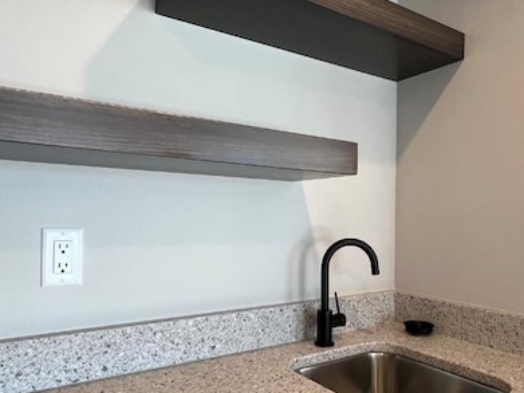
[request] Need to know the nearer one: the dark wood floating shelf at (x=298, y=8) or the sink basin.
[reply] The dark wood floating shelf.
